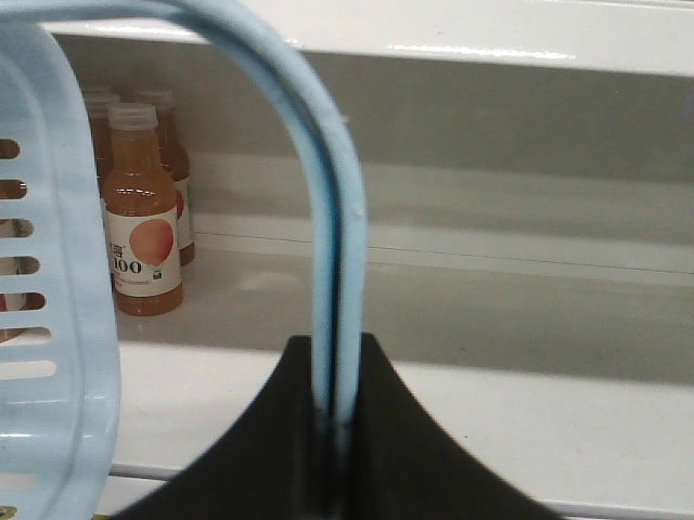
Find the pale blue basket and give the pixel. Don't guess: give can't see it if it isn't shown. -> (48, 326)
